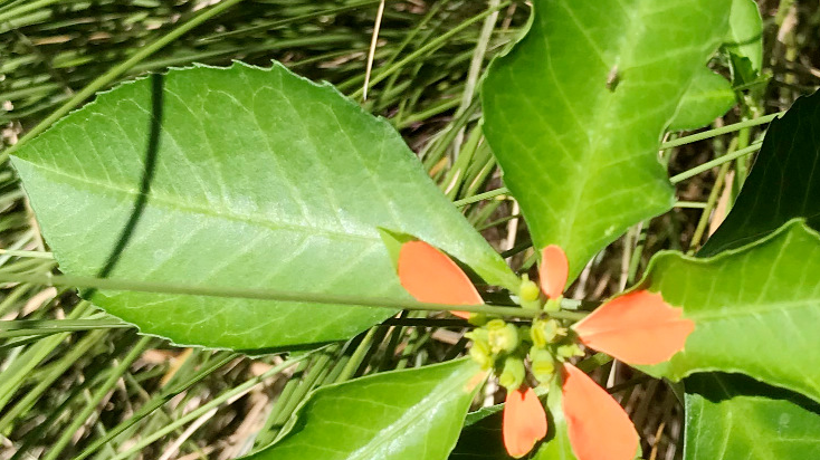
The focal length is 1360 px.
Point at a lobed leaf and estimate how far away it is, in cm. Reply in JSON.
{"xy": [237, 203], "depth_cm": 20.9}
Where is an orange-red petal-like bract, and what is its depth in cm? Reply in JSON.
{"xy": [598, 425], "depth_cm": 19.5}
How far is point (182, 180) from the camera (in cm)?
20.8
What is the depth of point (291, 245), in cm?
20.8
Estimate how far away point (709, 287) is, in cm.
18.0
